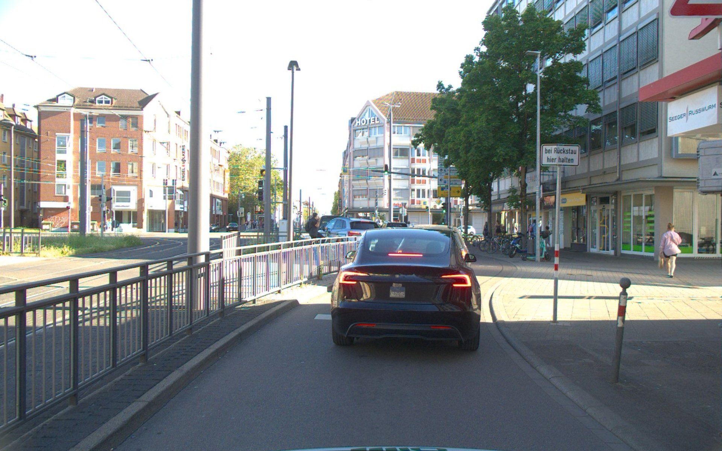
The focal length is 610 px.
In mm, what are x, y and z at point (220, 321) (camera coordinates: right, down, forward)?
(-2049, 1327, 8521)

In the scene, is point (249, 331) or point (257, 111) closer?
point (249, 331)

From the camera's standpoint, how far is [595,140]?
3250 centimetres

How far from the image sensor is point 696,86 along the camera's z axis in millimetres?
8562

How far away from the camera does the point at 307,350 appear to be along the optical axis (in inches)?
286

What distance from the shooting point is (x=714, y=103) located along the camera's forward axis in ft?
27.1

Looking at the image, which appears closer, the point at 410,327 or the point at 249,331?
the point at 410,327

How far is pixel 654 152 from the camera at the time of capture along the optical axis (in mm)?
26257

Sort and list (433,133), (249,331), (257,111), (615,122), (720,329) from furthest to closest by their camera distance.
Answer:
(433,133) → (615,122) → (257,111) → (720,329) → (249,331)

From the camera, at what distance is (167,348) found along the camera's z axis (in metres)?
6.71

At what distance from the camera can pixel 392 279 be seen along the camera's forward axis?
6915 mm

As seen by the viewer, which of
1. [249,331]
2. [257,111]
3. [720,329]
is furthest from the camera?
[257,111]

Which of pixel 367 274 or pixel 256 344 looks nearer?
pixel 367 274

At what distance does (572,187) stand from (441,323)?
2577 cm

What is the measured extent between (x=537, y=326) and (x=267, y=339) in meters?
4.01

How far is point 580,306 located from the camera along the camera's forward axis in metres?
11.1

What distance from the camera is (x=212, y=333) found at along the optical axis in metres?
7.54

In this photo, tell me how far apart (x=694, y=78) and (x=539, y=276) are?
989 centimetres

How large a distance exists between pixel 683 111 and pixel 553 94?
63.4ft

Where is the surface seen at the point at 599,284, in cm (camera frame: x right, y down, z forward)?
(601, 154, 1572)

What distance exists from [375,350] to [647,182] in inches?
835

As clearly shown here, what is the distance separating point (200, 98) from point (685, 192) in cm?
2677

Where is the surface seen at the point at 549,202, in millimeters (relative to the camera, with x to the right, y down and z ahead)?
(10409, -1046, 34594)
